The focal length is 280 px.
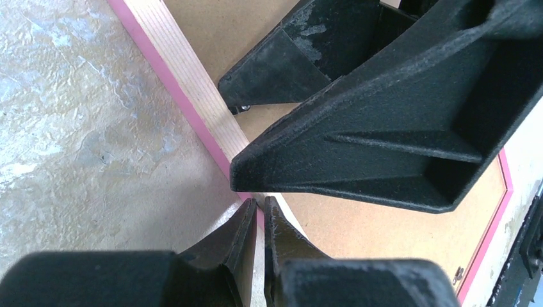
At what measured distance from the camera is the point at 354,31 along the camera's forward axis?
0.13 meters

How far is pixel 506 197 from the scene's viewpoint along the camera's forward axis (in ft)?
1.25

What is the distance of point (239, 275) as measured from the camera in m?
0.07

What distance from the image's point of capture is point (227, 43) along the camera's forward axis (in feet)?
0.49

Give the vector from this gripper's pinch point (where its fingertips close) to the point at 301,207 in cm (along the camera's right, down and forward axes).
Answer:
(2.5, 0.9, 3.3)

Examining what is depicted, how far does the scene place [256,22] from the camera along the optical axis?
15.9cm

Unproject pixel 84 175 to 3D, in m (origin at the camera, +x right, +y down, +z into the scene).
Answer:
(-0.085, 0.009, 0.120)

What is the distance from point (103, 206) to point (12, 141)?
4.2cm

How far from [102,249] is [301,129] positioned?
11.0cm

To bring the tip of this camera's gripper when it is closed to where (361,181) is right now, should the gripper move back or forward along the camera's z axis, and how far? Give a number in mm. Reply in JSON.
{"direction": "back", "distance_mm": 49}

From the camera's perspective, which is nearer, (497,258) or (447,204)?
(447,204)

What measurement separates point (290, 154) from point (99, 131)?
9.3 centimetres

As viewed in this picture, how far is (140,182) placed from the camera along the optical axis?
0.437 ft

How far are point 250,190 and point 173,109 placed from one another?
7.4 cm

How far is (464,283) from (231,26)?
1.217ft

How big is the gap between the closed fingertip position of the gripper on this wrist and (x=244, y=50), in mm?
86

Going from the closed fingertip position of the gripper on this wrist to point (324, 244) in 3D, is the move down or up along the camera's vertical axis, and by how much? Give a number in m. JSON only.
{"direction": "down", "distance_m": 0.038}

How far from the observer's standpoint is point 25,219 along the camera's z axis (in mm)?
110

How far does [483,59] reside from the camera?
74 mm

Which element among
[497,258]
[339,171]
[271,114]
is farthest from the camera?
[497,258]

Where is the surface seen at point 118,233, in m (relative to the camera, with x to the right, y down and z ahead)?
(-0.074, 0.036, 0.128)

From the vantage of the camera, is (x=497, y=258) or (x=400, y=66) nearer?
(x=400, y=66)

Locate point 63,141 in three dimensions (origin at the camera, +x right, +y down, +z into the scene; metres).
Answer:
(-0.090, -0.007, 0.116)

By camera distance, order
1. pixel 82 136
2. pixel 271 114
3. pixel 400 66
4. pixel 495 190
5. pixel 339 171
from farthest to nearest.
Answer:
pixel 495 190 > pixel 271 114 > pixel 82 136 > pixel 339 171 > pixel 400 66

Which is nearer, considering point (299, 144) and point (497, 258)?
point (299, 144)

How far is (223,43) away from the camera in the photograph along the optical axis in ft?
0.48

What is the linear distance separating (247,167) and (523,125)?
0.55m
